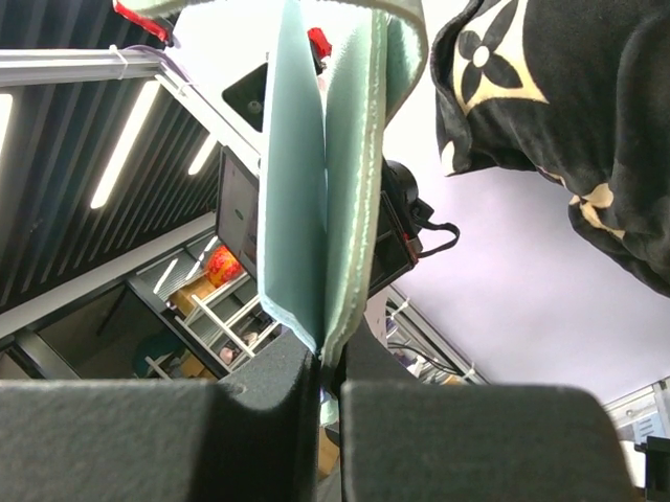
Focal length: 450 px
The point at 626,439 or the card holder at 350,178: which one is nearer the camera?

card holder at 350,178

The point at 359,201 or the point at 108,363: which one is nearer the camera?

point at 359,201

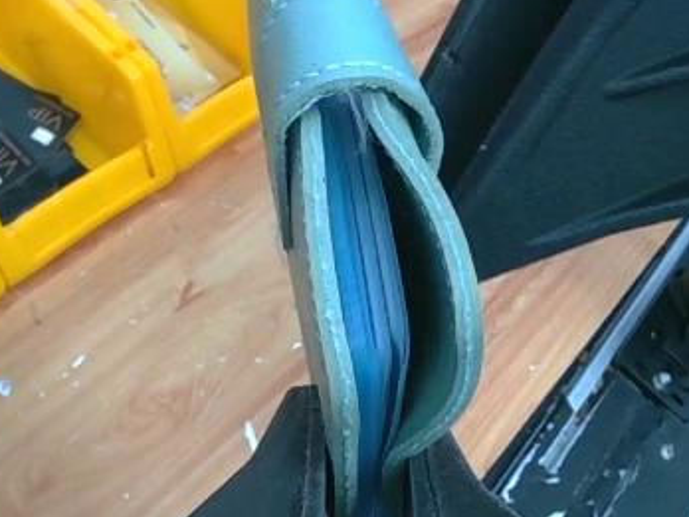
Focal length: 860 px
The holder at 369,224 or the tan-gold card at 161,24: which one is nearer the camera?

holder

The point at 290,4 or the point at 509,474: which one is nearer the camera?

point at 290,4

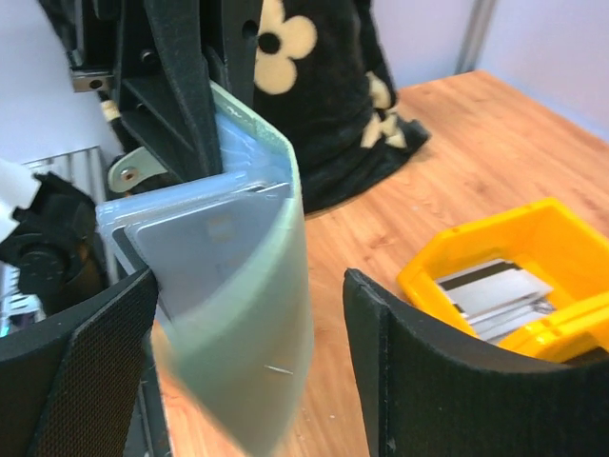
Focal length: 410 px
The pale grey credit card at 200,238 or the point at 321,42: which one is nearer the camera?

pale grey credit card at 200,238

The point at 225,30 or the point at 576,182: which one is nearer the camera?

point at 225,30

